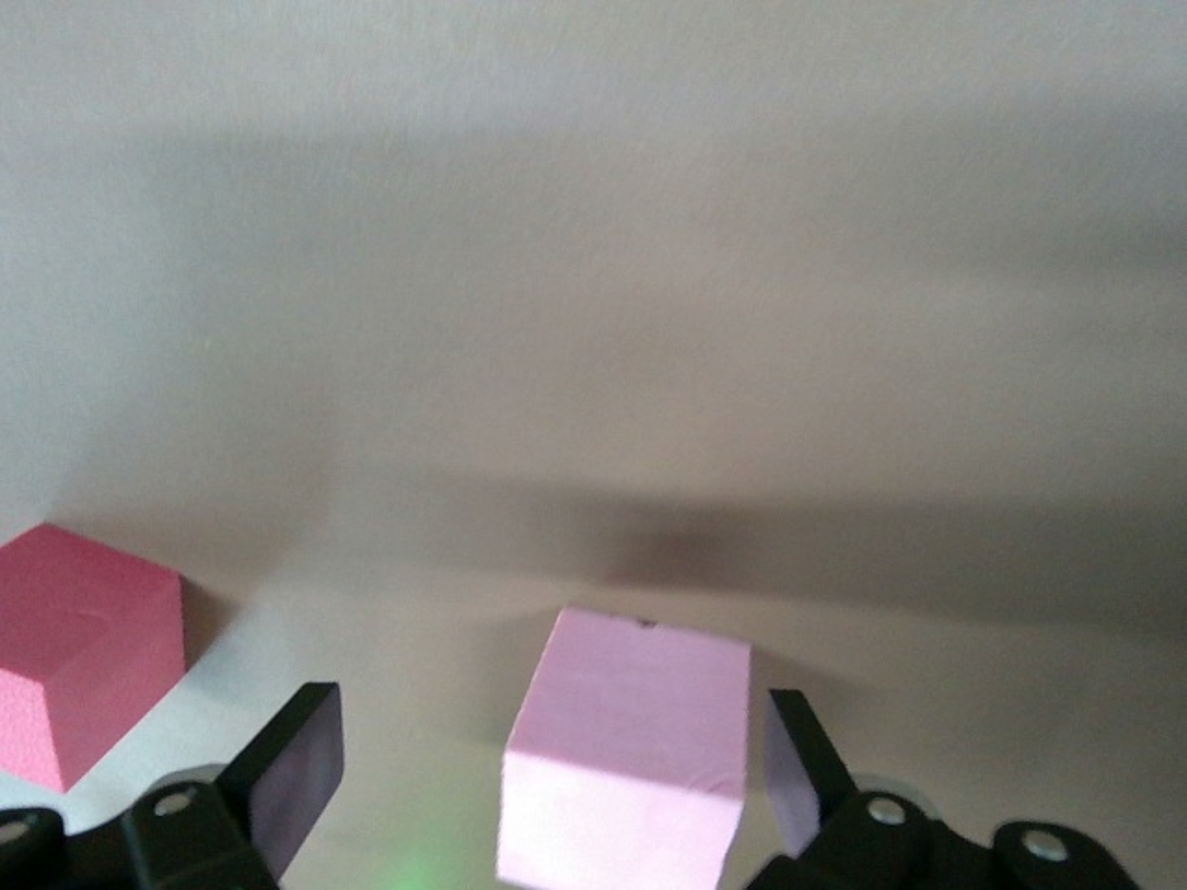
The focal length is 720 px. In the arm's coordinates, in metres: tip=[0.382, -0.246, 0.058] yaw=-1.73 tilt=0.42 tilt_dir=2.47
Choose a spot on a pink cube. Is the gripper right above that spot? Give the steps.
Pink cube: at (631, 761)
Going straight down, the gripper lands at: (610, 564)
Error right in the image ≈ 0.016 m
Error up in the image ≈ -0.023 m
Image right, in the arm's axes = (cos(yaw), sin(yaw)) = (cos(-1.73), sin(-1.73)) = (-0.159, -0.987)
Image up, in the arm's axes = (-sin(yaw), cos(yaw)) = (0.987, -0.159)
Move = error right × image right + error up × image up = 0.016 × (-0.159, -0.987) + (-0.023) × (0.987, -0.159) = (-0.025, -0.012) m
New position = tip + move = (0.382, -0.246) + (-0.025, -0.012) = (0.357, -0.258) m
Length of the move = √((-0.025)² + (-0.012)²) = 0.028 m
Lined up (within 0.02 m)? 0.028 ≥ 0.02, so no
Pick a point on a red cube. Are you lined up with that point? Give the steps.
Red cube: at (82, 638)
Going straight down, the gripper lands at: (610, 564)
Error right in the image ≈ -0.171 m
Error up in the image ≈ -0.027 m
Image right, in the arm's axes = (cos(yaw), sin(yaw)) = (cos(-1.73), sin(-1.73)) = (-0.159, -0.987)
Image up, in the arm's axes = (-sin(yaw), cos(yaw)) = (0.987, -0.159)
Move = error right × image right + error up × image up = -0.171 × (-0.159, -0.987) + (-0.027) × (0.987, -0.159) = (0.001, 0.173) m
New position = tip + move = (0.382, -0.246) + (0.001, 0.173) = (0.383, -0.073) m
Length of the move = √(0.001² + 0.173²) = 0.173 m
Lined up (within 0.02 m)? 0.173 ≥ 0.02, so no
